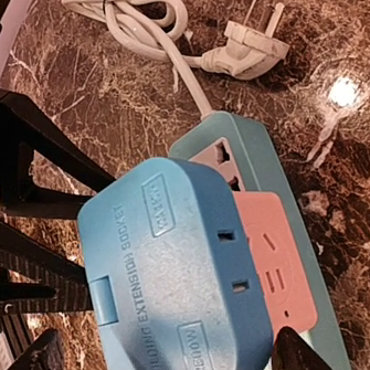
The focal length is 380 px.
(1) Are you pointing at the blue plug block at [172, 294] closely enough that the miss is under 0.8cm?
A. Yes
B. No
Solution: B.
